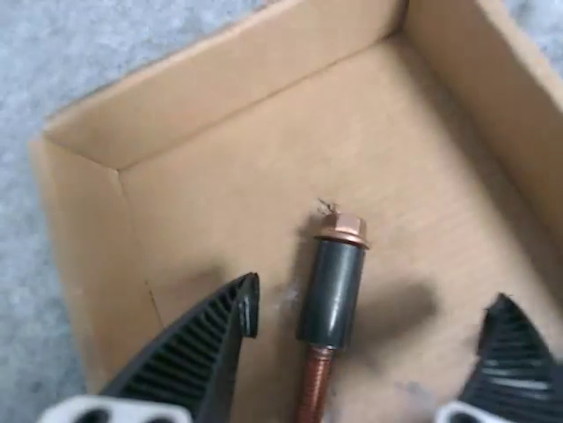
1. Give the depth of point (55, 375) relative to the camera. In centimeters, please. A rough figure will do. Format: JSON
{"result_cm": 16}
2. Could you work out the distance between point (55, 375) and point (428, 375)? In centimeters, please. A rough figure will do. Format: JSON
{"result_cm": 14}
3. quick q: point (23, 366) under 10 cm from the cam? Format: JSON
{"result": false}
